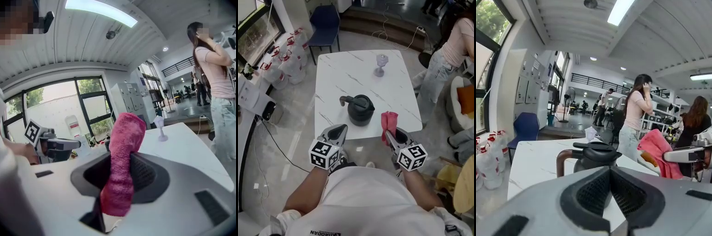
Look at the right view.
[request] By how much does the camera's distance to the point at <536, 136> exceed its distance to the point at <603, 163>?
[reply] Approx. 3.8 feet
[request] I wonder if the kettle near <592, 157> is further away from the camera than the point at <609, 49>. True or false?
[reply] False
[request] If I'm looking through this camera, how far away is the point at <647, 145>?
[reply] Approx. 0.6 feet
[request] What distance is the point at <668, 52> from the camera at?
[reply] Approx. 4.7 feet
[request] Which one is deeper in the image, the point at <566, 132> or the point at <531, 103>?
[reply] The point at <566, 132>
[request] Calculate the distance from the kettle near <592, 157> to the point at <668, 52>.
[reply] Approx. 9.5 feet
[request] Distance, the point at <536, 136> to the point at <566, 132>?
[reply] Approx. 3.8 feet
